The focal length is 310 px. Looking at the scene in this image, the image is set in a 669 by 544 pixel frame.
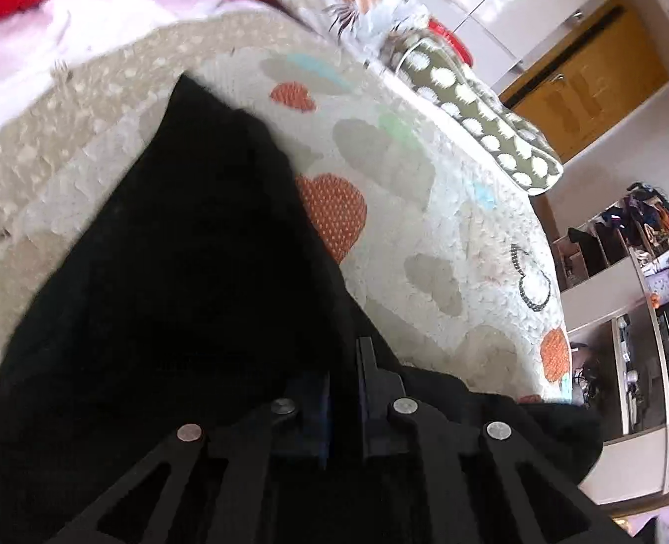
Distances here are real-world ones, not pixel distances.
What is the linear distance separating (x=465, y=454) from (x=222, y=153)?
0.205m

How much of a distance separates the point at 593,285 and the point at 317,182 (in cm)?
167.9

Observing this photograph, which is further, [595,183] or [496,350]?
[595,183]

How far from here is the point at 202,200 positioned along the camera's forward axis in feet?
0.538

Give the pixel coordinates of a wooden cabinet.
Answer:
(591,87)

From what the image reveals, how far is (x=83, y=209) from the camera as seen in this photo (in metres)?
0.135

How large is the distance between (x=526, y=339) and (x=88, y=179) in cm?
42.3

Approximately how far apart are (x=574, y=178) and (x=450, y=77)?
2.703m

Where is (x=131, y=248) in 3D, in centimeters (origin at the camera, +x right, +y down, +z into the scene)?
(-10.6, -1.2, 13.5)

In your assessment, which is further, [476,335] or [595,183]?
[595,183]

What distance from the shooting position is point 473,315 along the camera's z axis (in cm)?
26.4

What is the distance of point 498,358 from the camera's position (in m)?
0.253

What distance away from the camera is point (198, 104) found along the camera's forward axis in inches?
7.82

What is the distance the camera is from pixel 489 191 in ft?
1.383

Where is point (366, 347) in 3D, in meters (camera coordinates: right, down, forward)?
(0.012, 0.028, 0.110)

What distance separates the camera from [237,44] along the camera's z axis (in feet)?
0.855

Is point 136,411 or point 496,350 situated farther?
point 496,350

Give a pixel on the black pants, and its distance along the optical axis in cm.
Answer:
[185, 265], 14.4 cm

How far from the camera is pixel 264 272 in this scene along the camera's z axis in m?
0.156
